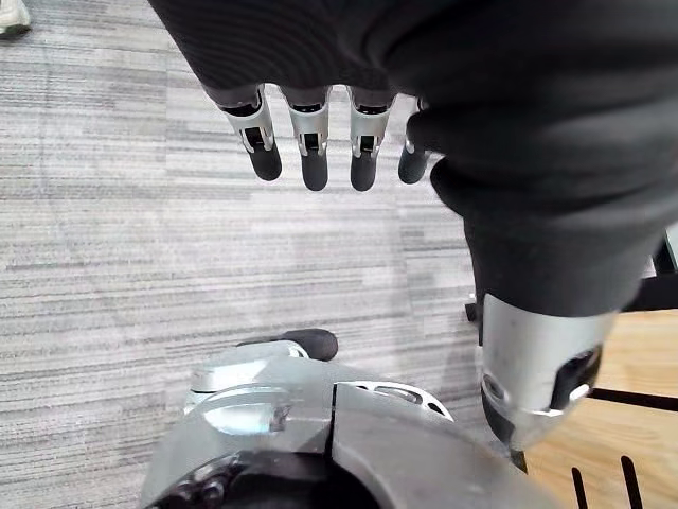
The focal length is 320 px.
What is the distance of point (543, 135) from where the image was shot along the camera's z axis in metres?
0.049

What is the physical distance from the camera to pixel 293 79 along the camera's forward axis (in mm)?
90

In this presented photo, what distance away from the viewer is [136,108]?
2.046 feet

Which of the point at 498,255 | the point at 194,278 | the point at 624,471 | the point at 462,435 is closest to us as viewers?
the point at 498,255

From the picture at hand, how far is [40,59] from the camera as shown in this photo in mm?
601

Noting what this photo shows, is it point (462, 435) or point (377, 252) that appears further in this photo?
point (377, 252)

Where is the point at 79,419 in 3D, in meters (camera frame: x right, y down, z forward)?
(-0.418, 0.241, 0.498)

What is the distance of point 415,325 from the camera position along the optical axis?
2.157ft

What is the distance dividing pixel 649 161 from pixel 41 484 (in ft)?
2.426

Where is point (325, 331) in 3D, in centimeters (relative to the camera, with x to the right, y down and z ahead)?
(-4.2, 12.6, 60.4)

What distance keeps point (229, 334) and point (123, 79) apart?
1.783 feet

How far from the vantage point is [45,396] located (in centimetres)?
49.4

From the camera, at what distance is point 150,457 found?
0.507 metres

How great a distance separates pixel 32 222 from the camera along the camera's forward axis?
54.5 cm

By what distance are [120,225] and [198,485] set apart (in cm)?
60.6

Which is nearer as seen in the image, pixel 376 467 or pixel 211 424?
pixel 376 467

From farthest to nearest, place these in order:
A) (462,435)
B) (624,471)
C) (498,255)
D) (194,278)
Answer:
1. (194,278)
2. (624,471)
3. (462,435)
4. (498,255)

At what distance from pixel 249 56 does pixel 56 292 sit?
0.647m

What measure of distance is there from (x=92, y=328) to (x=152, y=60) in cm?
53.1

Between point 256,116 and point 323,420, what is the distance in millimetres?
124

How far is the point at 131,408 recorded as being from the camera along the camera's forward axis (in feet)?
1.696

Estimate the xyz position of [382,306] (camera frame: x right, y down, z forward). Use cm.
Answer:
(7.1, 8.6, 64.9)
